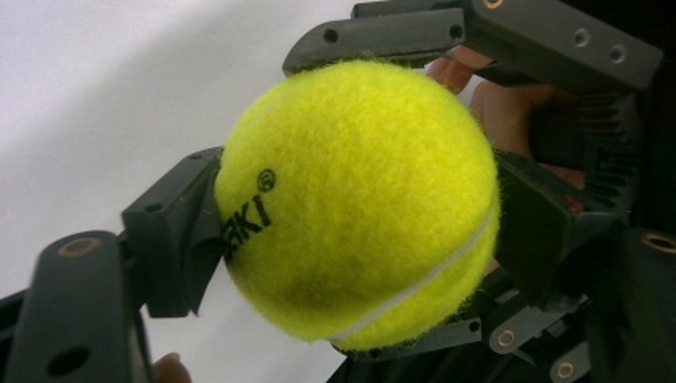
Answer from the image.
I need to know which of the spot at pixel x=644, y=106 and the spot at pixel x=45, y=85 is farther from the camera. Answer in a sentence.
The spot at pixel x=45, y=85 is deeper.
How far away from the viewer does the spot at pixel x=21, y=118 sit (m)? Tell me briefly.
Roughly 0.118m.
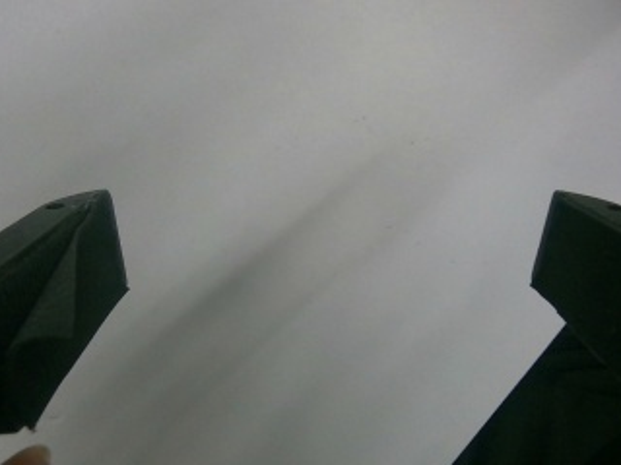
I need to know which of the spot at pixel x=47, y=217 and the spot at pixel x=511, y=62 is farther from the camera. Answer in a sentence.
The spot at pixel x=511, y=62 is deeper.
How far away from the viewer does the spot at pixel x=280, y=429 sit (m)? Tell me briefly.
Roughly 0.143m.
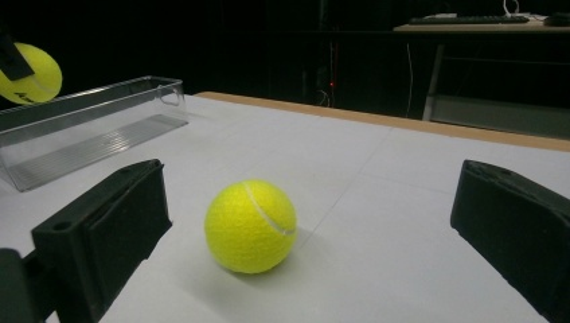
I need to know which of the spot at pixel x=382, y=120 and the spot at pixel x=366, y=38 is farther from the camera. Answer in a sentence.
The spot at pixel x=366, y=38 is deeper.
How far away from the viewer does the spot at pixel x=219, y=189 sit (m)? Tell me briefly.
Roughly 0.318m.
